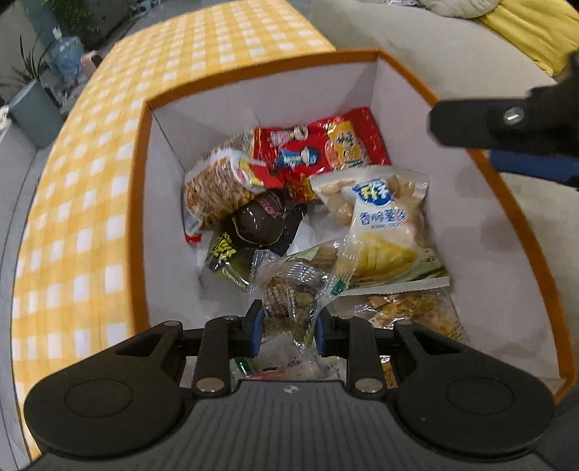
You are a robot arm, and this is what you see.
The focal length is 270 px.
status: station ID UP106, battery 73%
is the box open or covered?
It's open at the top.
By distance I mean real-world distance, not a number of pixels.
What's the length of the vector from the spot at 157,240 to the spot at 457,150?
About 202 millimetres
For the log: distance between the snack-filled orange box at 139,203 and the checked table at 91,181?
About 247 millimetres
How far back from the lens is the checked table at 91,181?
About 289 millimetres
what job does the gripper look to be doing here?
picking or placing snack packets in a box
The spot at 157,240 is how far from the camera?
About 150 millimetres
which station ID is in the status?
The station ID is UP106.
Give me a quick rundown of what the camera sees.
A pale box with an orange-brown rim sits on a yellow and white checked surface, with several wrapped snack packets inside. A black two-jaw gripper reaches in from the bottom, with a clear packet of something brown between its tips. Another dark object pokes in at the upper right, and a light-coloured sofa or cushion is behind it.
